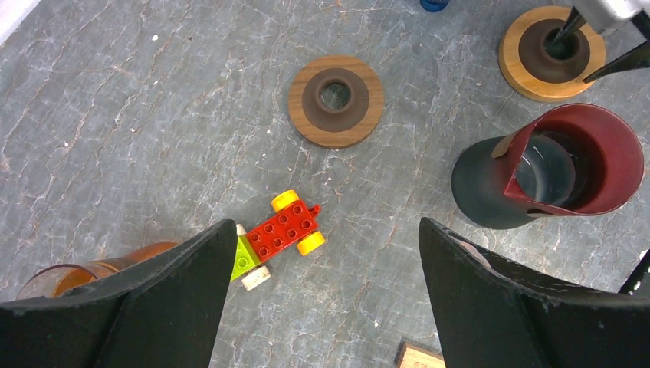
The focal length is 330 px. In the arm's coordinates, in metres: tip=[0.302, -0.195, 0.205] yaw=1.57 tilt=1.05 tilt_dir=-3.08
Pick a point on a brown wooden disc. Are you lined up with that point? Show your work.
Brown wooden disc: at (335, 128)
Where the gripper would land, going straight down: (346, 234)
Error right in the image ≈ -0.009 m
Error up in the image ≈ 0.106 m
Image right, in the arm's axes = (cos(yaw), sin(yaw)) = (cos(1.57), sin(1.57)) = (0.001, 1.000)
Image up, in the arm's axes = (-sin(yaw), cos(yaw)) = (-1.000, 0.001)
Move = error right * image right + error up * image up = -0.009 * (0.001, 1.000) + 0.106 * (-1.000, 0.001) = (-0.106, -0.009) m
Target = tip + move = (0.302, -0.195) + (-0.106, -0.009) = (0.196, -0.204) m
Length of the move = sqrt((-0.106)^2 + (-0.009)^2) = 0.106 m
Lined up (within 0.02 m)? 0.106 >= 0.02, so no
